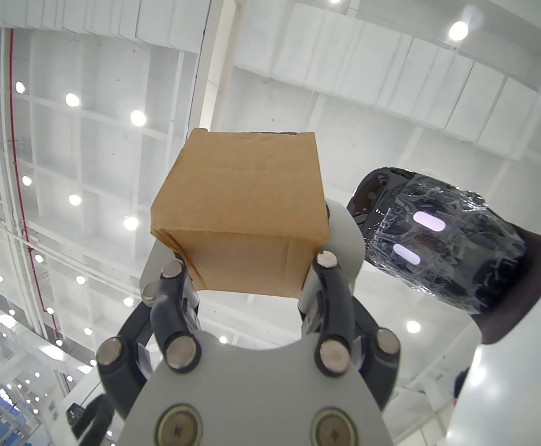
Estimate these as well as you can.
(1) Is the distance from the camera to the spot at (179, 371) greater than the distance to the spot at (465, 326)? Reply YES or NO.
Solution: NO
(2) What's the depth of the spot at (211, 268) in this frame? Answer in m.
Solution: ~0.11 m
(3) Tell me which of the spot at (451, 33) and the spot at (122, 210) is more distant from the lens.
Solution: the spot at (122, 210)
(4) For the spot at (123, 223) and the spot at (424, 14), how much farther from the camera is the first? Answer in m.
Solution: ~1.72 m
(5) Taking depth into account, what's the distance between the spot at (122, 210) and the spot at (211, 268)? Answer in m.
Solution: ~4.90 m
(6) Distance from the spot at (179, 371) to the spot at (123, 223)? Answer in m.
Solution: ~5.04 m
